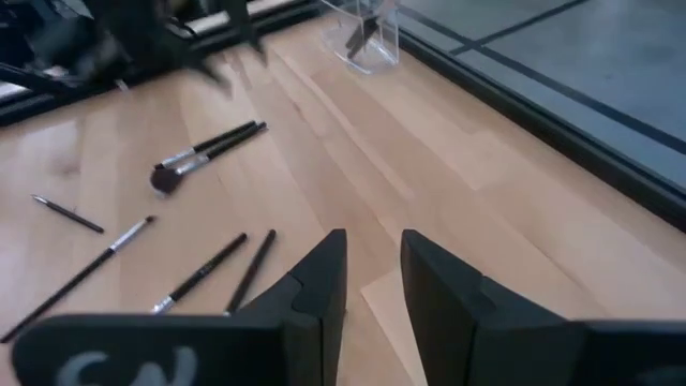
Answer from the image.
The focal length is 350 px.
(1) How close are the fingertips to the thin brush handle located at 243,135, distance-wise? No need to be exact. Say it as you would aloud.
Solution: Thirty-six centimetres
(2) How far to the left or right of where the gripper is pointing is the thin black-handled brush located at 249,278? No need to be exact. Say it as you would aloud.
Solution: Nine centimetres left
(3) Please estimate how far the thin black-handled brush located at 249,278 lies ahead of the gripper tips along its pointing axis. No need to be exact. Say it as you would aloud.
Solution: Sixteen centimetres
